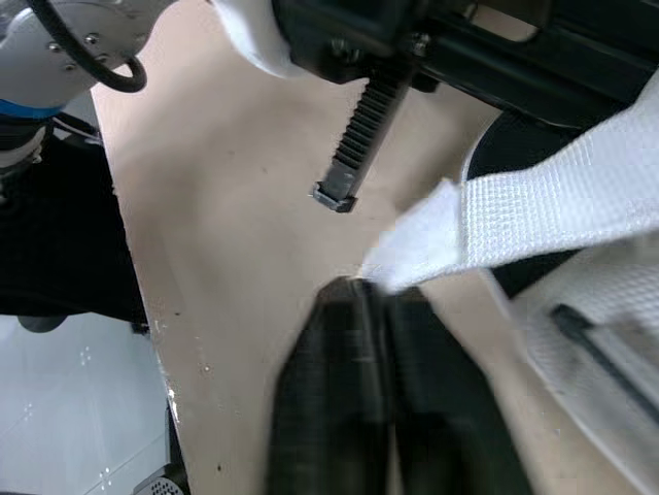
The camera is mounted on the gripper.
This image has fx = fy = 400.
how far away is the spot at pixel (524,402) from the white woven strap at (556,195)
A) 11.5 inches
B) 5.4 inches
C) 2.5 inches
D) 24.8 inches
C)
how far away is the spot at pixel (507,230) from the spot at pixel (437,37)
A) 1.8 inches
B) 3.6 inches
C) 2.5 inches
A)
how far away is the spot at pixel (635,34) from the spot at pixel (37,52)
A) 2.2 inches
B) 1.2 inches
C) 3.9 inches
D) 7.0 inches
D)
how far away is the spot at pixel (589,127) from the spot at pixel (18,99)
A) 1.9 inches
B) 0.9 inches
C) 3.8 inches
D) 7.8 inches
D)
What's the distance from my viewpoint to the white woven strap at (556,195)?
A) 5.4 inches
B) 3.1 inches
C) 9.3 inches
B)
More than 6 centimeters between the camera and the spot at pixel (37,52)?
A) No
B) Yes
B)
